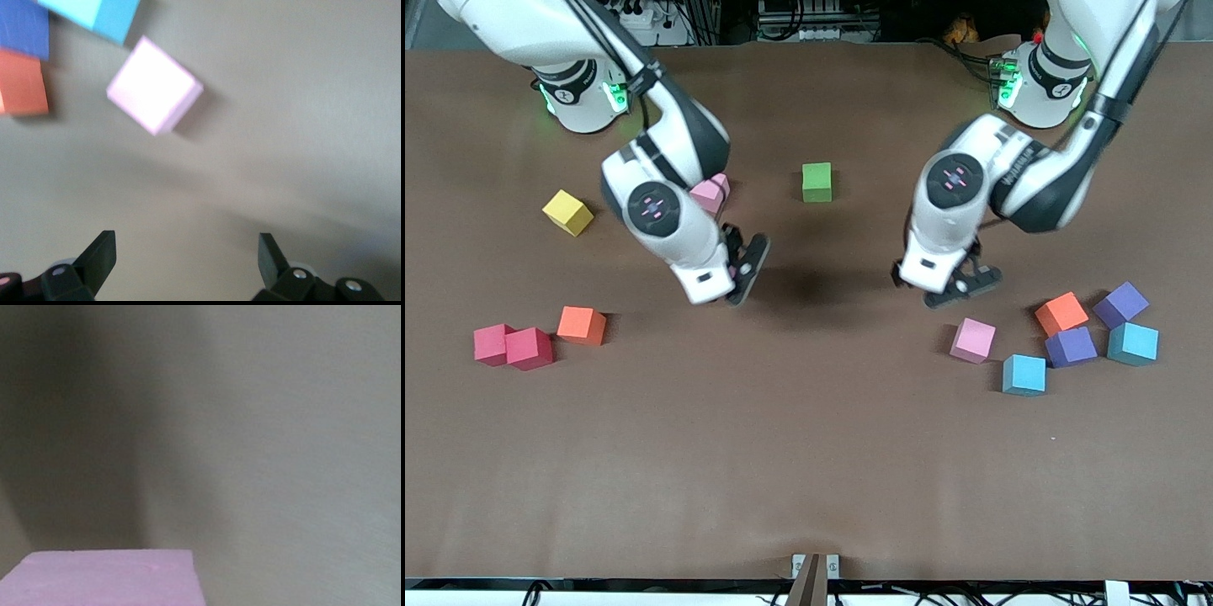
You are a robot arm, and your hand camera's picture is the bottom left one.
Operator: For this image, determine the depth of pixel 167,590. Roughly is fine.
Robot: 125 millimetres.
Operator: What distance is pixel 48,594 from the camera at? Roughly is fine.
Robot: 120 millimetres.
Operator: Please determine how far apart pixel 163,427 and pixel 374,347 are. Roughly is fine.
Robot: 109 millimetres.
